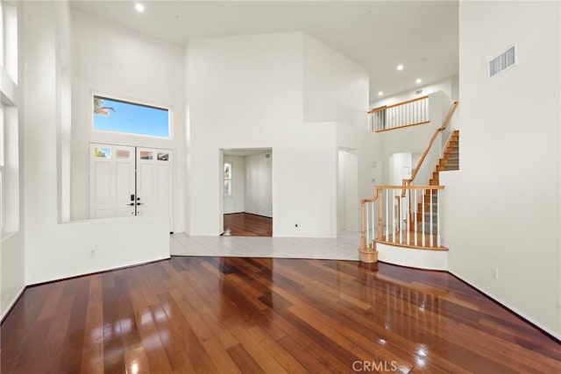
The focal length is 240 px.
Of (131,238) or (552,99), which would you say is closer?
(552,99)

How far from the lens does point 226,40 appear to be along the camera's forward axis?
5.87 m

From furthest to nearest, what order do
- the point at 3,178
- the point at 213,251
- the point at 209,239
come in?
the point at 209,239 > the point at 213,251 > the point at 3,178

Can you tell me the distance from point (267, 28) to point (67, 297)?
20.2ft

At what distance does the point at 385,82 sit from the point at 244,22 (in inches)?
233

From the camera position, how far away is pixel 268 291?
287cm

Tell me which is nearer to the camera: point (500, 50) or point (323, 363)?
point (323, 363)

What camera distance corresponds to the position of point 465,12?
335 centimetres

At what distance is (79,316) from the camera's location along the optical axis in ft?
7.72

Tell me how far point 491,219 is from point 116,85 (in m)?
7.21

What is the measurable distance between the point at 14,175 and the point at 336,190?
5.25 m

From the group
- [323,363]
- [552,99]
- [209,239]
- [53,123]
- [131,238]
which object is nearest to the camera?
[323,363]

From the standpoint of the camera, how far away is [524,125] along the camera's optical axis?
2.33m

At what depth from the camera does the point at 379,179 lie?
23.5ft

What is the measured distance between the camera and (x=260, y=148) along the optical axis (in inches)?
233

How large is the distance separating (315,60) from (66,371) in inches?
266

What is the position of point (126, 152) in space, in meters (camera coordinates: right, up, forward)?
(-3.56, 0.79, 5.49)

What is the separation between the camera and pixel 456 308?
2.47 metres

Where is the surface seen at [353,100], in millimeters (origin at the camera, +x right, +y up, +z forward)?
(2203, 2612, 7141)

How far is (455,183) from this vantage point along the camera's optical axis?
337 cm

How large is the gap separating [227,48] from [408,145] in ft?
18.4

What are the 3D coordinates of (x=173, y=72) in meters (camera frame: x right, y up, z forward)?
(-2.78, 2.97, 6.14)

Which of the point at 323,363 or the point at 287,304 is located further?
the point at 287,304
